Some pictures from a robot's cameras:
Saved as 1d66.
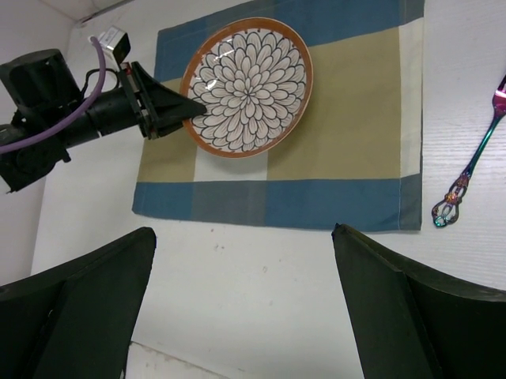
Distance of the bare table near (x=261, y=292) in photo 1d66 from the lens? 416 mm
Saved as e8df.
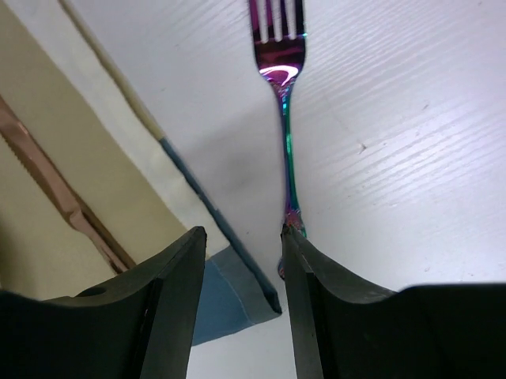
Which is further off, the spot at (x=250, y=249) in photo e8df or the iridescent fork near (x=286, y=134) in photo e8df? The spot at (x=250, y=249) in photo e8df
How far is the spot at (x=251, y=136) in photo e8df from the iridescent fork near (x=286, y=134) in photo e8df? 20 mm
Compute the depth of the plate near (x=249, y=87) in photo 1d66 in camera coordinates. 461 mm
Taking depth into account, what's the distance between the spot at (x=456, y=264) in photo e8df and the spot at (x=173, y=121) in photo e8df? 199 mm
